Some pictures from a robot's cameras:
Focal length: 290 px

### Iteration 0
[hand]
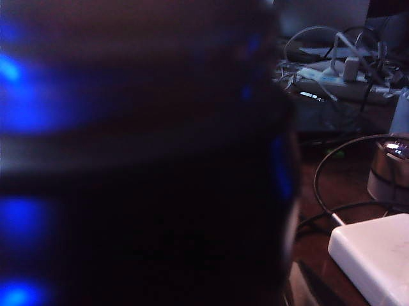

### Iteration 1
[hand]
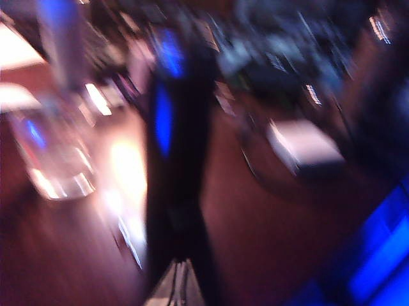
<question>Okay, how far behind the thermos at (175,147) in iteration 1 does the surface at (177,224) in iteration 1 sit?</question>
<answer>roughly 6 cm</answer>
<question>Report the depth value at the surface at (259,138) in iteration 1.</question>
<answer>roughly 50 cm</answer>
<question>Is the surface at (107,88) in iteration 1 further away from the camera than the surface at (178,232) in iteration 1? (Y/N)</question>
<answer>Y</answer>
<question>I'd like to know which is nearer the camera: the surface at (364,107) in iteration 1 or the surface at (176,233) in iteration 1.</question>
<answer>the surface at (176,233) in iteration 1</answer>
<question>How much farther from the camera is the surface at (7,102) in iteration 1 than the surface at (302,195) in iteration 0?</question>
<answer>21 cm</answer>
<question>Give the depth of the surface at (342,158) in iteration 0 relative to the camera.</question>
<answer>roughly 40 cm</answer>
